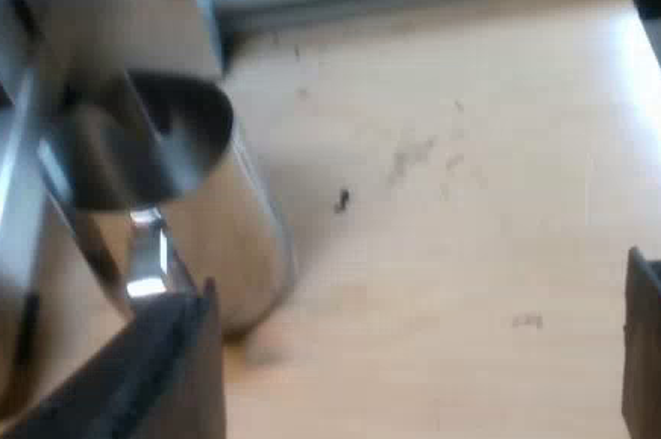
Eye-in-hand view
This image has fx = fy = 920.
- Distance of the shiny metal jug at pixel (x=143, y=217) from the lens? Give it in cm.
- 32 centimetres
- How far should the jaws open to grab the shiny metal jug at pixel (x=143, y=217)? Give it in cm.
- 7 centimetres
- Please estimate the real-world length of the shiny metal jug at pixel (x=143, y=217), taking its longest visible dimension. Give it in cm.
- 11 centimetres
